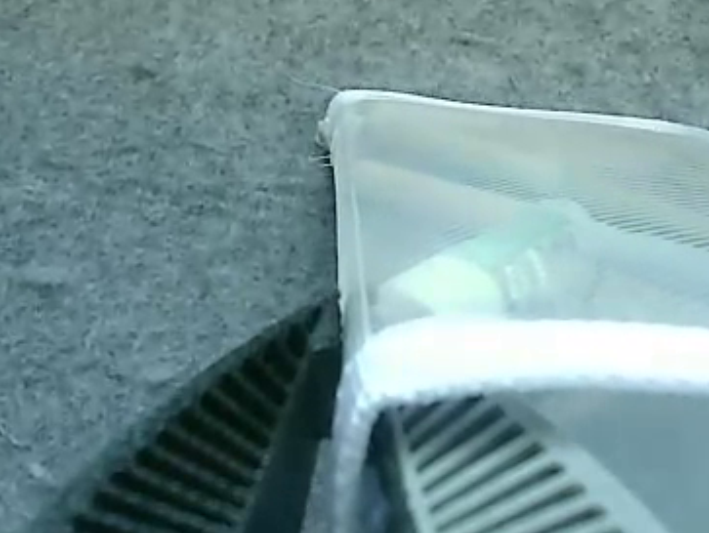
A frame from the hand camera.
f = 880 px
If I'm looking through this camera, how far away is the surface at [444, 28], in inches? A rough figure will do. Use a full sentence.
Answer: From the viewpoint of this photo, the surface at [444, 28] is 12 inches away.
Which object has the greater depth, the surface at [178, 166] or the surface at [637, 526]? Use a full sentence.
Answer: Of the surface at [178, 166] and the surface at [637, 526], the more distant from the viewpoint is the surface at [178, 166].
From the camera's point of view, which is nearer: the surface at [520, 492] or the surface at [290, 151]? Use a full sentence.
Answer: Depth-wise, of the surface at [520, 492] and the surface at [290, 151], the nearer is the surface at [520, 492].
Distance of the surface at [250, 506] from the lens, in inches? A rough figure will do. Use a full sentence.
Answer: The distance between the lens and the surface at [250, 506] is 4 inches.
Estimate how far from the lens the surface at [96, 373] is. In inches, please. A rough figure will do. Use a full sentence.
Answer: The camera sees the surface at [96, 373] at a depth of 11 inches.
